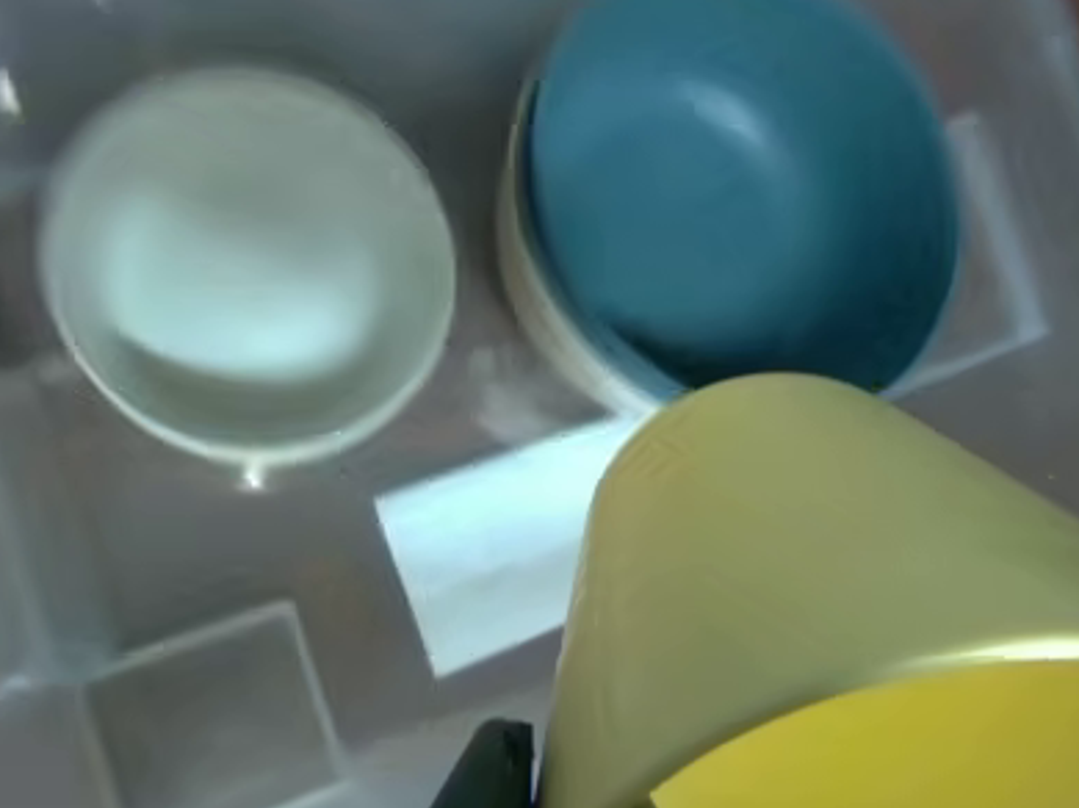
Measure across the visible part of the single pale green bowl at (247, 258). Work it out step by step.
Physical size ≈ 12.4 cm
Edges: (98, 112), (397, 411)
Size in pixels = √((397 - 98)² + (411 - 112)²) = 423 px
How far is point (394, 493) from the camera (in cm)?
34.6
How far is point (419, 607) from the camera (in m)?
0.344
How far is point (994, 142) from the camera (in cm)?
32.3
